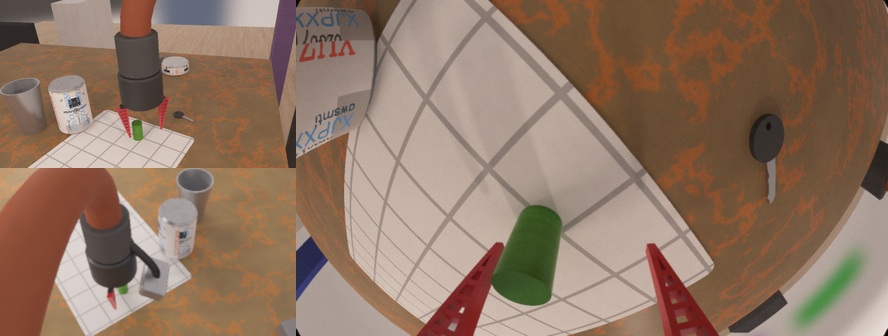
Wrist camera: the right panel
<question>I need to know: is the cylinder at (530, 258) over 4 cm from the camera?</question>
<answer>yep</answer>
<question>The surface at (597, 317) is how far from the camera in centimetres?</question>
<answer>The surface at (597, 317) sits about 13.0 cm away.</answer>
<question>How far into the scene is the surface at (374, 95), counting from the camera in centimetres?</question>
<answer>6.3 cm.</answer>
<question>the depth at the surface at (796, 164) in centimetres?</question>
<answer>About 8.2 cm from the camera.</answer>
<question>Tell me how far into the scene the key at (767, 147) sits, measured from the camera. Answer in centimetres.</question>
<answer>That's 7.5 cm.</answer>
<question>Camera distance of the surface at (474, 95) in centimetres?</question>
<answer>Roughly 6.9 cm.</answer>
